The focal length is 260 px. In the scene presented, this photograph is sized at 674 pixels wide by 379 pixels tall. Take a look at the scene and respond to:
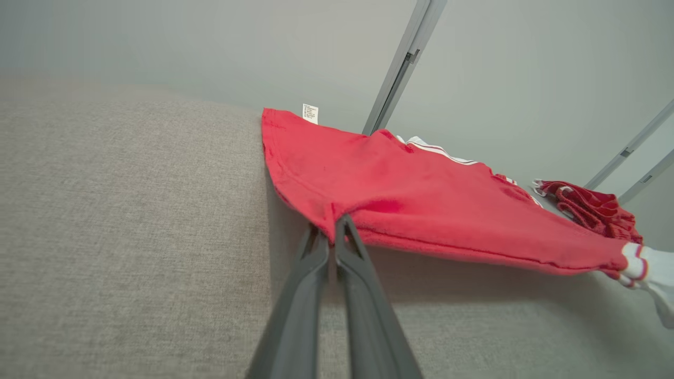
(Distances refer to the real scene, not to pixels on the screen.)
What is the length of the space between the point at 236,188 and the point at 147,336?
0.127 meters

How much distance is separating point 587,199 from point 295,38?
66.7cm

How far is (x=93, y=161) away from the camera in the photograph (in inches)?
7.77

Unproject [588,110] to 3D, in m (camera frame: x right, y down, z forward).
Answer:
(0.824, -0.301, 0.813)

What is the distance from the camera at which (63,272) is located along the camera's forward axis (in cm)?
13.3

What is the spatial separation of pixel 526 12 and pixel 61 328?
0.948 metres

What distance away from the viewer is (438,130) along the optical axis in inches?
31.56

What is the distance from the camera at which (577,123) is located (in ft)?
2.760

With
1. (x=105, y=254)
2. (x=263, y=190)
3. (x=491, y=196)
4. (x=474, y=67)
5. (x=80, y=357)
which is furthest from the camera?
(x=474, y=67)

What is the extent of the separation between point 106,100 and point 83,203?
0.599 ft

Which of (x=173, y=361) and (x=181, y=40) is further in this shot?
(x=181, y=40)

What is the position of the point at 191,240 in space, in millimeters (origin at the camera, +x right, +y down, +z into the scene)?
(-99, 26, 171)

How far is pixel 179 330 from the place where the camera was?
133mm

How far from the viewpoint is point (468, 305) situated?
210 millimetres

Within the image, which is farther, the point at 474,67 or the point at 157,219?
the point at 474,67

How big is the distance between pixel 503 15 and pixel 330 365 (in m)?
0.835

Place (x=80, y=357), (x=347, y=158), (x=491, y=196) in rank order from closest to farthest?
(x=80, y=357) → (x=347, y=158) → (x=491, y=196)

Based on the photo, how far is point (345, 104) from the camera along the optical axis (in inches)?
27.58

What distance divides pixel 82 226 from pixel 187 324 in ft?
0.314

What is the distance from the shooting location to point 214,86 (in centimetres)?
61.2

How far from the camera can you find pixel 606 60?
27.94 inches

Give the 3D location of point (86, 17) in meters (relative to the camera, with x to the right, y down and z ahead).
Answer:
(-0.512, -0.375, 0.483)

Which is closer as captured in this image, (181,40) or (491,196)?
(491,196)
